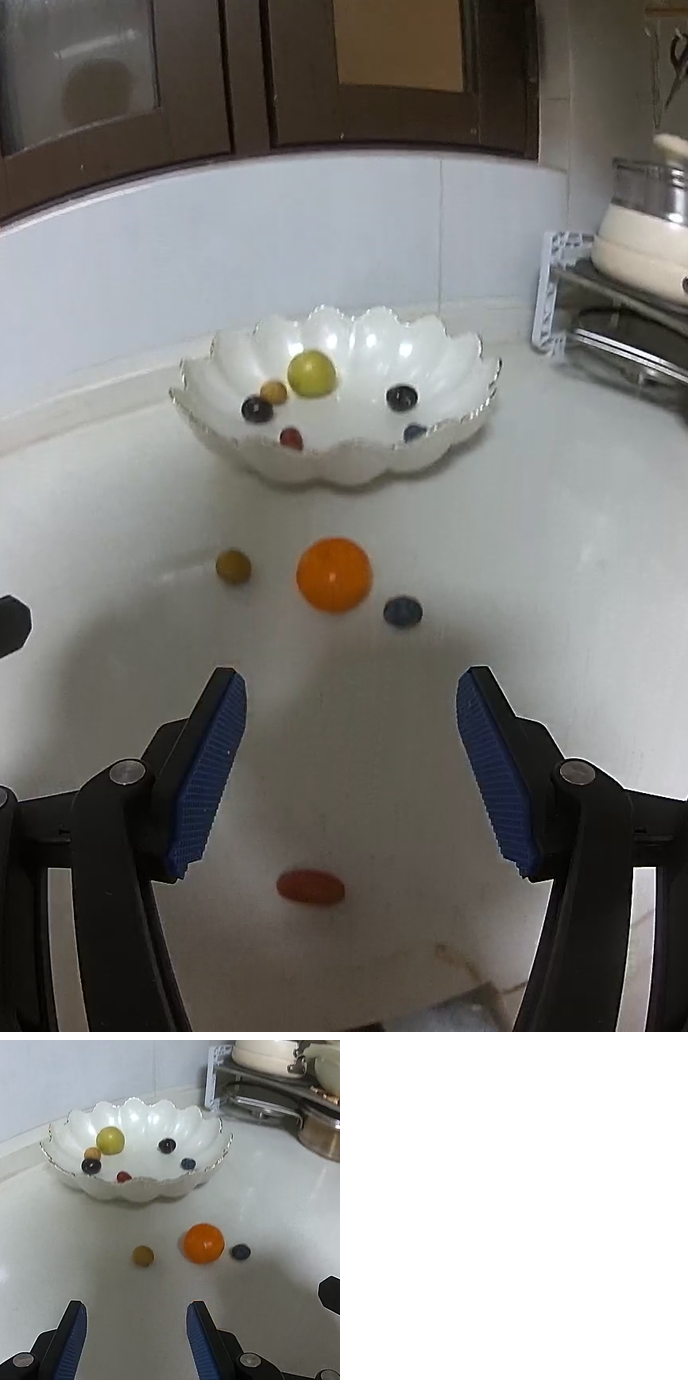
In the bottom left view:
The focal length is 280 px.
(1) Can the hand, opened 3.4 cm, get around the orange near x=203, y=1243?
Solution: No.
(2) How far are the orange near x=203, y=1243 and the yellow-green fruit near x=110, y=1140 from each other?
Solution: 25.3 cm.
